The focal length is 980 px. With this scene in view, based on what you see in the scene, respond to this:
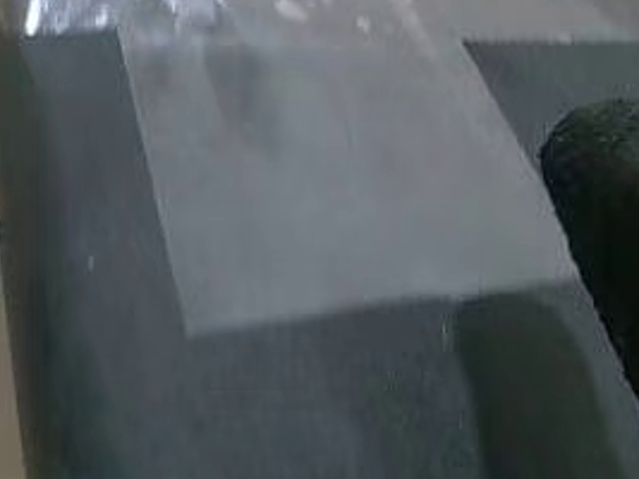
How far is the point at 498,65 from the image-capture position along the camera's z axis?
0.166 metres

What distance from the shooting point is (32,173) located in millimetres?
126

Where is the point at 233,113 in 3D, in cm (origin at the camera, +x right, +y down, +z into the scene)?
(-1.3, -1.9, 14.3)

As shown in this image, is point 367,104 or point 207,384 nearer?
point 207,384

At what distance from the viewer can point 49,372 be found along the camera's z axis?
0.369 feet

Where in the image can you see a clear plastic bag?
(259, 3)

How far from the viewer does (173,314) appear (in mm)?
119

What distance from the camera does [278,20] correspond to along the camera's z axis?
0.158 meters

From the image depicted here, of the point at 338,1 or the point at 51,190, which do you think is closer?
the point at 51,190

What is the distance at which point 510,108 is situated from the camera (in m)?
0.161

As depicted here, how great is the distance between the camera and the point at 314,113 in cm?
14.7

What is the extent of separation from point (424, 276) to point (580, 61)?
0.065 m

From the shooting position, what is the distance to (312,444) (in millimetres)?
113

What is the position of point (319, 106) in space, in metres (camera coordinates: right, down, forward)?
(0.000, -0.020, 0.148)
